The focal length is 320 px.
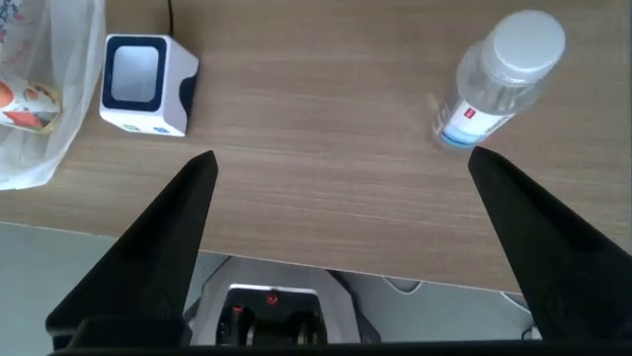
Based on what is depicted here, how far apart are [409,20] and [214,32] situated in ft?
0.868

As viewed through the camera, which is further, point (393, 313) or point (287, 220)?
point (393, 313)

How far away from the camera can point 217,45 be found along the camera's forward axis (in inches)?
17.60

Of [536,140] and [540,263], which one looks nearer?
[540,263]

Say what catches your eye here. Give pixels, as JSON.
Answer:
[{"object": "water bottle", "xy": [504, 73]}]

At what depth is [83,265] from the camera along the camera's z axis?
1.290 meters

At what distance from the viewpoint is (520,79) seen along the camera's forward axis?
18.9cm

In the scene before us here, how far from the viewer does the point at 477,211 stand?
358 mm

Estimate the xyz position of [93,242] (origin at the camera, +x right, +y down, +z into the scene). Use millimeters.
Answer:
(-907, 269, 1300)

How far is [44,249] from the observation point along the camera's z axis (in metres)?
1.335

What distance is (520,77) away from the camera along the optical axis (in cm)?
18.7

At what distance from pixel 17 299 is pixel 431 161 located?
175.1cm

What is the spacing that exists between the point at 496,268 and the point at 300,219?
8.82 inches

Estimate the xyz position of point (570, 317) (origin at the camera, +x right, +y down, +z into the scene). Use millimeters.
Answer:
(58, 32, 73)

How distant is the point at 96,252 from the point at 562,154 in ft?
5.024

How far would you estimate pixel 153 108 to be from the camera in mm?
383

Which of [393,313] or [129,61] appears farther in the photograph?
[393,313]

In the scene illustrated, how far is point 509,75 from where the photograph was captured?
19.1 centimetres
